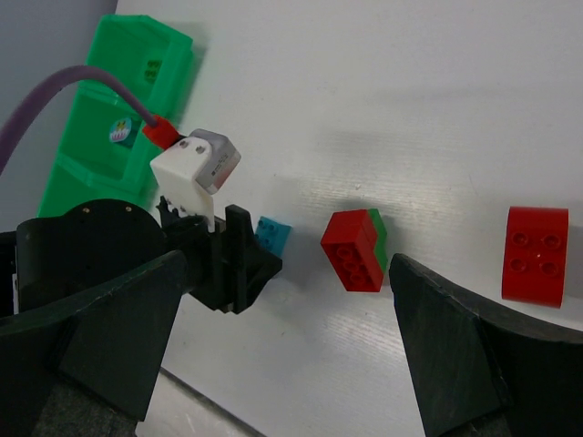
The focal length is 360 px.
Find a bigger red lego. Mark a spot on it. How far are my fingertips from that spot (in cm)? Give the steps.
Where the fingertips would meet: pixel (285, 261), depth ≈ 14.9 cm
Bigger red lego: pixel (537, 231), depth ≈ 21.5 cm
Forward = object depth − fingertip depth = 21.5 − 14.9 = 6.6 cm
Right of the fingertips ≈ 15.1 cm
Down from the fingertips ≈ -0.9 cm
Total distance = √(forward² + right² + down²) = √(6.6² + 15.1² + (-0.9)²) = 16.5 cm
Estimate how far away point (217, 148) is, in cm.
26.0
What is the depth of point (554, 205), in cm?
26.7
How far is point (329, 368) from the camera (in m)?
0.350
